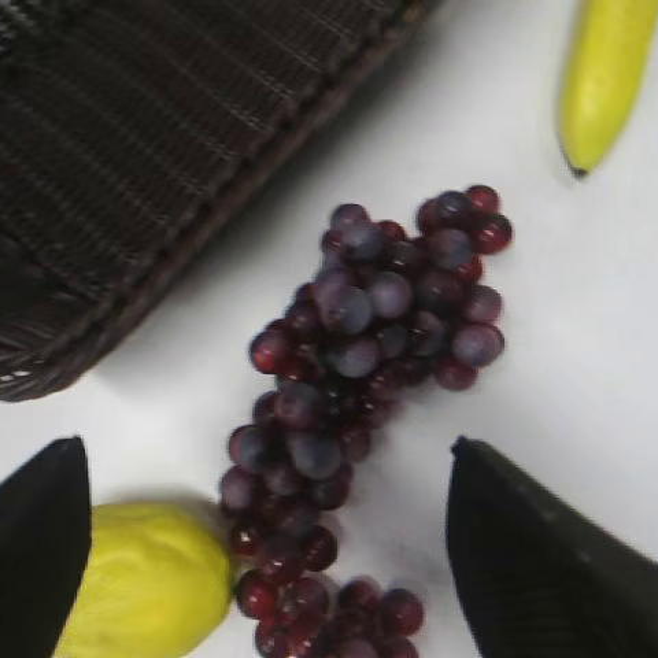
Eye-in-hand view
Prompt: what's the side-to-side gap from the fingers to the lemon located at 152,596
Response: left 3.8 cm

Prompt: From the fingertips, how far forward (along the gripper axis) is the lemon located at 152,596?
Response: approx. 8.2 cm

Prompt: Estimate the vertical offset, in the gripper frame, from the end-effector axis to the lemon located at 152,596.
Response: down 10.1 cm

